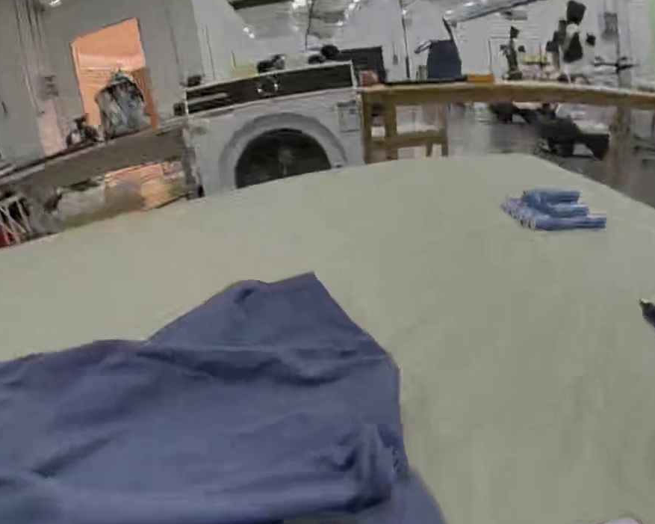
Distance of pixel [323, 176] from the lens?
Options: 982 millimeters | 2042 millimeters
982 millimeters

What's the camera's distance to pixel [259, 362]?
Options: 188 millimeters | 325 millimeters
325 millimeters

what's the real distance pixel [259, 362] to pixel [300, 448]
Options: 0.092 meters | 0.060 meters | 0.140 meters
0.092 meters

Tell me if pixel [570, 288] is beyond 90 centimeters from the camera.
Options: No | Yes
No

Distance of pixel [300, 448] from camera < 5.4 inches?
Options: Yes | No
No

